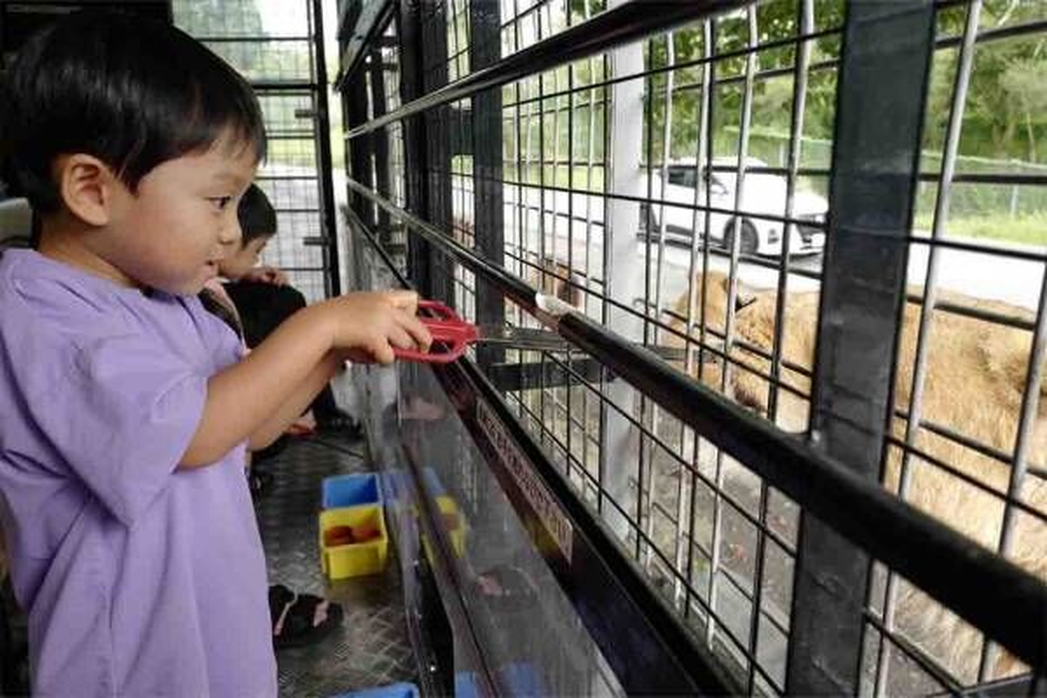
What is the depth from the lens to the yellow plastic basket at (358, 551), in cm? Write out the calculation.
Opposite edges: (354, 505), (354, 578)
Physical size across the line of sight ≈ 21.5 cm
Size in pixels = 578 - 505 = 73 px
Focal length ≈ 760 px
Distance = focal length * physical size / size in pixels = 760 * 21.5 / 73 = 223.8 cm
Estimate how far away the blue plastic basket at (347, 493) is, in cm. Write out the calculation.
Opposite edges: (321, 494), (380, 487)
Physical size across the line of sight ≈ 20.9 cm
Size in pixels = sqrt((380 - 321)^2 + (494 - 487)^2) = 59 px
Distance = focal length * physical size / size in pixels = 760 * 20.9 / 59 = 269.2 cm
